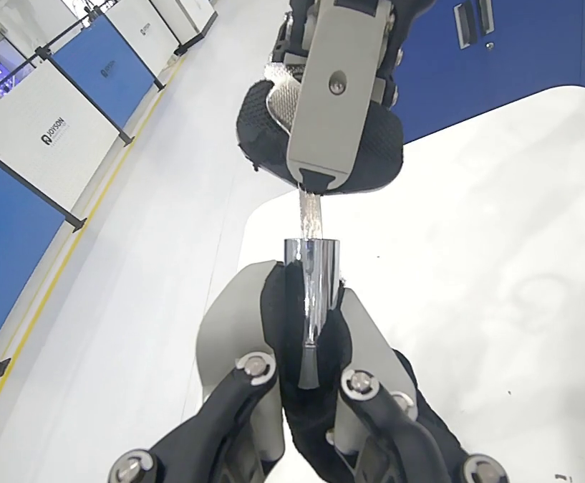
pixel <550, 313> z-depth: 0.321 meters.
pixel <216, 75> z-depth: 3.943 meters.
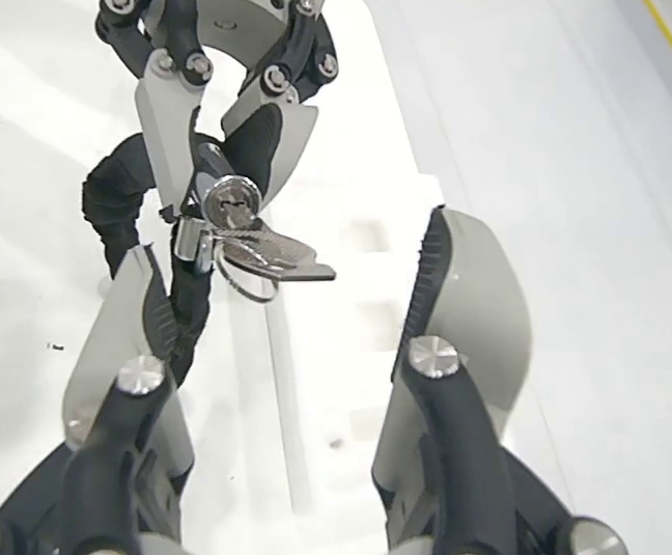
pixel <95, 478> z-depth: 0.065 meters.
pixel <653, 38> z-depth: 2.567 meters.
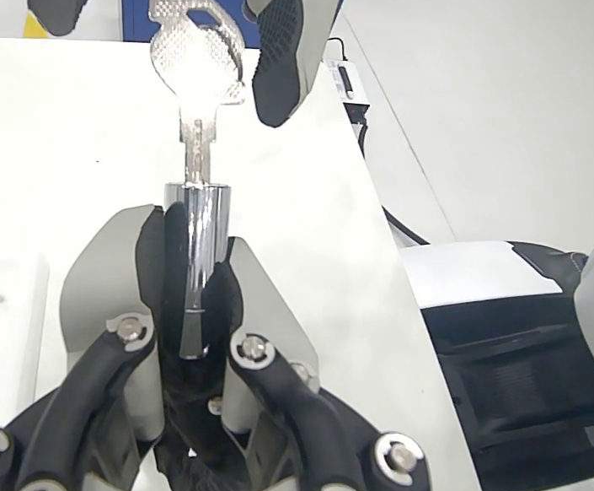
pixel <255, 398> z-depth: 0.081 meters.
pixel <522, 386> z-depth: 0.805 meters.
